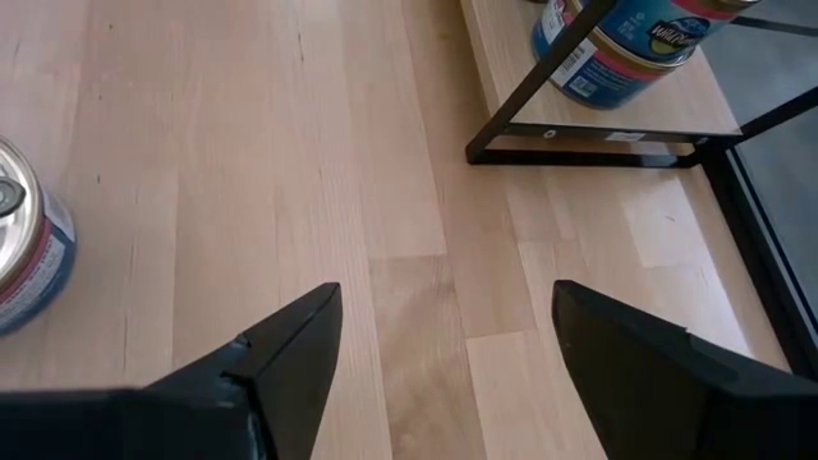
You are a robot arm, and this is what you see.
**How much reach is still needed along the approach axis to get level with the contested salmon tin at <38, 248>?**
About 43mm, forward only.

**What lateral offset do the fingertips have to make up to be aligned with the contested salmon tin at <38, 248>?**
145mm left, roughly.

